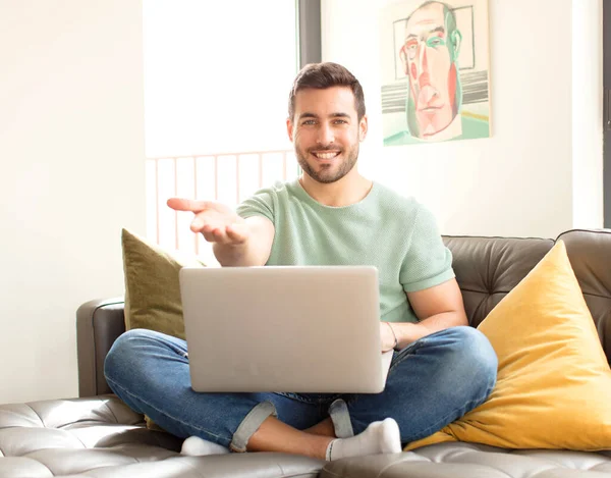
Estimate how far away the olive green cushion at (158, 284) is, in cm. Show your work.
Endpoints: (126, 229), (126, 330)
Physical size ≈ 26.4 cm
Apparent size = 330 - 229 = 101 px
Focal length ≈ 830 px
Distance from the camera = focal length · physical size / apparent size = 830 · 26.4 / 101 = 217.0 cm
